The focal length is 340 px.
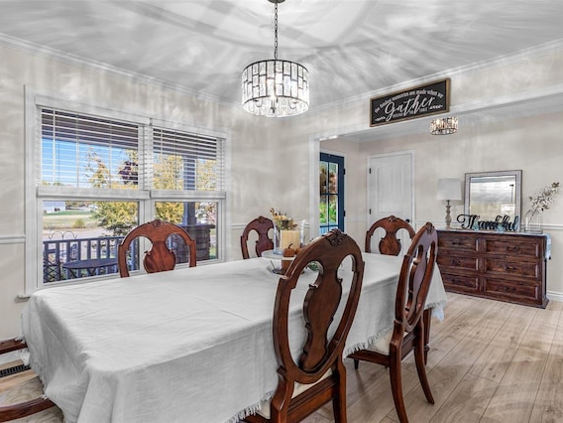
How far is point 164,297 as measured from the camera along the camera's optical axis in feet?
5.09

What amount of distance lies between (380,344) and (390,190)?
4.27 metres

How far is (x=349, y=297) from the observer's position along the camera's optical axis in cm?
133

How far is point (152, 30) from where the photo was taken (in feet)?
7.96

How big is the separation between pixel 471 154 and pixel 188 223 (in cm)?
395

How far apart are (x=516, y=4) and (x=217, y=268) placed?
252 cm

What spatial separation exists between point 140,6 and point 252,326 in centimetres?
208

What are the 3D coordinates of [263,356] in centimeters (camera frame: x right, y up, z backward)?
(-6, -51, -119)

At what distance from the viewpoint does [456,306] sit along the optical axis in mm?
3841

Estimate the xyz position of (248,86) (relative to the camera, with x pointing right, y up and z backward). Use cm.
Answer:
(-21, 79, -216)

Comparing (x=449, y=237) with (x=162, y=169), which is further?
(x=449, y=237)

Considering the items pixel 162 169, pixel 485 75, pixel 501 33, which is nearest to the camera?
pixel 501 33

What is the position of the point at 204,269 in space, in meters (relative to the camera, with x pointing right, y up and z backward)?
(-0.49, -0.37, -2.19)

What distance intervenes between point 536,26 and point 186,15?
2.40 metres

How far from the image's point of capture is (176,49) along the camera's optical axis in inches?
107

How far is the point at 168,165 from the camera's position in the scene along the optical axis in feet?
11.7

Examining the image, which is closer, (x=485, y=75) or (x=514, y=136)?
(x=485, y=75)

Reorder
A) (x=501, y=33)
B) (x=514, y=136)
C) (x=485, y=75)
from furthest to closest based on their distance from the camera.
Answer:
(x=514, y=136) → (x=485, y=75) → (x=501, y=33)

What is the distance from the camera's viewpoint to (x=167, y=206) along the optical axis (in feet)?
11.7

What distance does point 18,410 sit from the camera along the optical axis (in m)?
0.88

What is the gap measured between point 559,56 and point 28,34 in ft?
13.0

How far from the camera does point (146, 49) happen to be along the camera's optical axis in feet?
8.90

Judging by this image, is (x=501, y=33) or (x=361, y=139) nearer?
(x=501, y=33)
